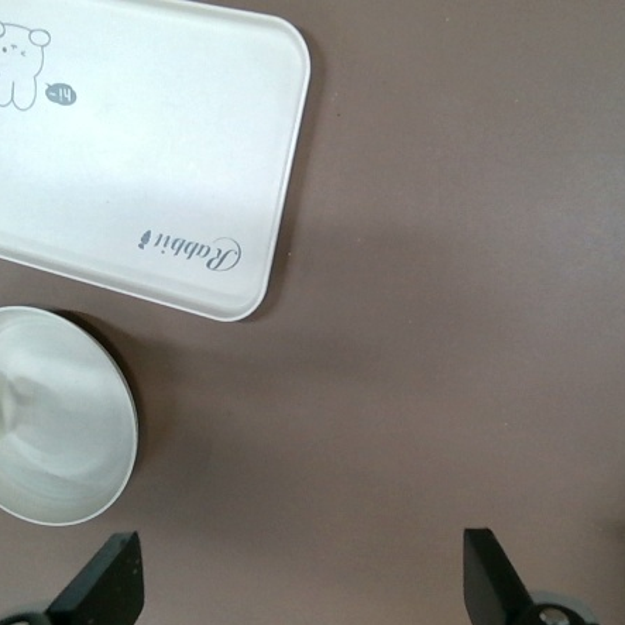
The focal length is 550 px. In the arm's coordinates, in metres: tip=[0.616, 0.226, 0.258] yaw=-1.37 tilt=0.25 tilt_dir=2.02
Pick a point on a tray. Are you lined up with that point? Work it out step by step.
Tray: pixel (117, 134)
Where the gripper would land: (405, 359)
Gap right in the image ≈ -0.225 m
Gap up in the image ≈ 0.173 m
Image right, in the arm's axes = (cos(yaw), sin(yaw)) = (cos(-1.37), sin(-1.37)) = (0.199, -0.980)
Image up, in the arm's axes = (-sin(yaw), cos(yaw)) = (0.980, 0.199)
Move = gap right × image right + gap up × image up = -0.225 × (0.199, -0.980) + 0.173 × (0.980, 0.199) = (0.125, 0.255) m
New position = tip + move = (0.616, 0.226) + (0.125, 0.255) = (0.741, 0.481) m
Distance to move = √(0.125² + 0.255²) = 0.284 m
Lined up (within 0.02 m)? 0.284 ≥ 0.02, so no
